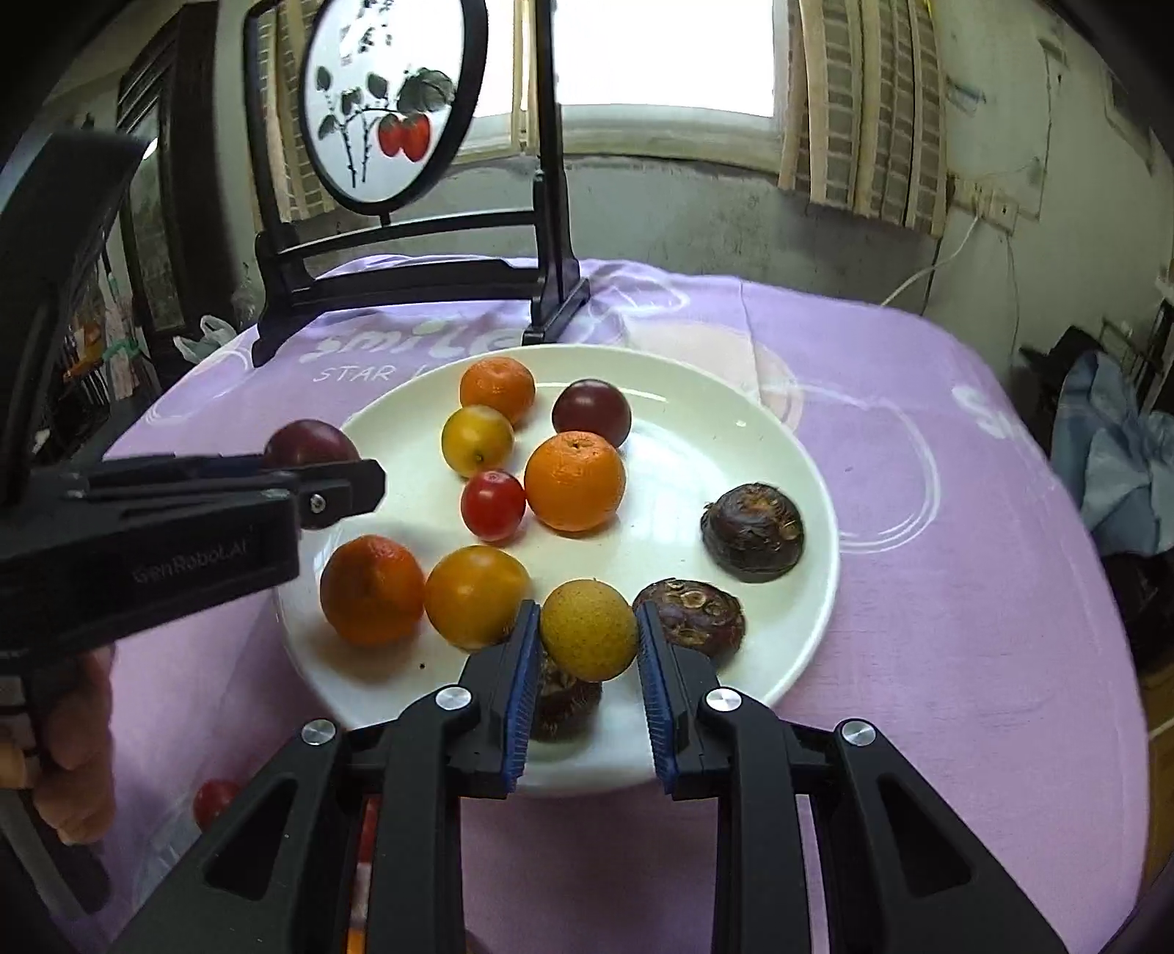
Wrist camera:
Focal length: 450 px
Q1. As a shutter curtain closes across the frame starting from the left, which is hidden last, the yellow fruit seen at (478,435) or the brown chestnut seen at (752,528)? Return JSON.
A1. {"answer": "the brown chestnut"}

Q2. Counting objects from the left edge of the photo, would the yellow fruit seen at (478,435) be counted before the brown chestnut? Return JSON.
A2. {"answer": "yes"}

